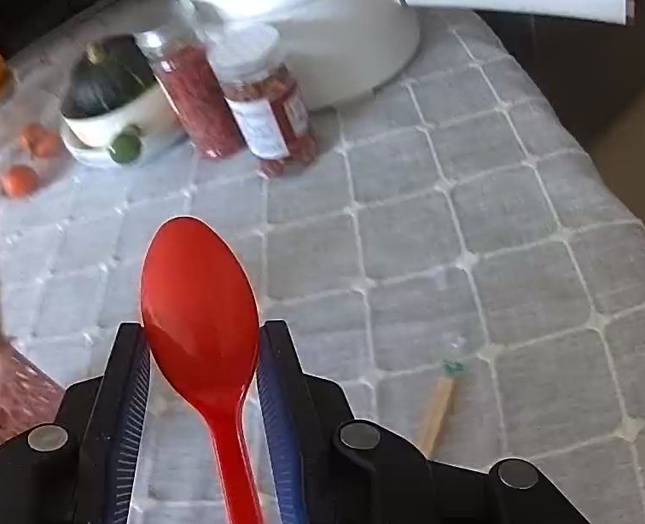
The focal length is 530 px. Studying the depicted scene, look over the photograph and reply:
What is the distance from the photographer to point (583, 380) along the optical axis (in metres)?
0.270

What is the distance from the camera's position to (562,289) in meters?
0.309

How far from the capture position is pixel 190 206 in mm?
452

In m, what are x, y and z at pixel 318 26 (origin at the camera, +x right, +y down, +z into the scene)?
(0.003, -0.189, 0.396)

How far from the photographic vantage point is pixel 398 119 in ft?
1.454

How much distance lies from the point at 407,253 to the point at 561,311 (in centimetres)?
11.5

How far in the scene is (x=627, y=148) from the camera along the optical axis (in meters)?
0.726

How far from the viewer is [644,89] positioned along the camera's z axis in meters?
0.764

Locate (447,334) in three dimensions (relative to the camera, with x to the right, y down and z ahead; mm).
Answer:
(78, 45, 317)

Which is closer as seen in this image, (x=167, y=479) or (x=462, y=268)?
(x=167, y=479)

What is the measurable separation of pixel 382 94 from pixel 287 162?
11.9cm

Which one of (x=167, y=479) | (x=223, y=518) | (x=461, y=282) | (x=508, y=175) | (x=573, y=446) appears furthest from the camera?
(x=508, y=175)

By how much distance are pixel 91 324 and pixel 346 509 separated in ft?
1.214

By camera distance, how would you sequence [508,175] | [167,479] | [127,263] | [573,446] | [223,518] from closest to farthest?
[573,446], [223,518], [167,479], [508,175], [127,263]

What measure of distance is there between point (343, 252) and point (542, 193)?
0.152m

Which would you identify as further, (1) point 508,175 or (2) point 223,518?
(1) point 508,175

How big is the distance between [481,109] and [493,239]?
136 mm

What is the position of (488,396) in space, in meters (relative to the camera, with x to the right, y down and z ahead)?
(0.097, 0.077, 0.285)

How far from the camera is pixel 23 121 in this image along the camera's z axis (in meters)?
0.520

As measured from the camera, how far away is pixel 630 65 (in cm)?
69.3

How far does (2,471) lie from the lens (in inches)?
2.51

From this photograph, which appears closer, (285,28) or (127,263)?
(285,28)

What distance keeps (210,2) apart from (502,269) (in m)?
0.305
